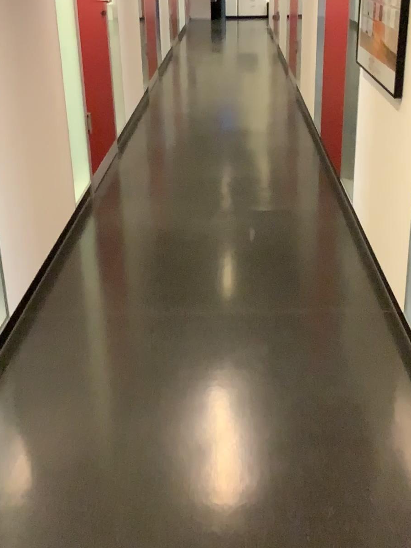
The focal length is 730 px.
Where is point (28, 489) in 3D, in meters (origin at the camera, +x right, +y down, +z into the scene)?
(-0.49, 0.60, 2.08)

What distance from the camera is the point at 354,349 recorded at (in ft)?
8.93

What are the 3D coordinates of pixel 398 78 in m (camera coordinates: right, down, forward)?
(0.72, -0.73, 2.66)

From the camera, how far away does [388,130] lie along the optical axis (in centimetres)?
291

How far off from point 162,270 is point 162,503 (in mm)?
1530

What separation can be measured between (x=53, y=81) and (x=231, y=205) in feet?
4.22

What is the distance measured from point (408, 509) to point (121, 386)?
104 centimetres

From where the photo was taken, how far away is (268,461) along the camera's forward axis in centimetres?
216

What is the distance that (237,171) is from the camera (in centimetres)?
483

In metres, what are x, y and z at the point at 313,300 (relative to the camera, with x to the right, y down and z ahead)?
(0.46, 0.11, 3.09)

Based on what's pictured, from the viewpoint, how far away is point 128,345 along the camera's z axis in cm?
280

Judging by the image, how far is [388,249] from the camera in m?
2.98

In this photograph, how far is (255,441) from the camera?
225 cm

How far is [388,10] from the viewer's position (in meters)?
2.66

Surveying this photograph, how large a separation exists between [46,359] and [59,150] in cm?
125

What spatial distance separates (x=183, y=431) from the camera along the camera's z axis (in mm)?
2305
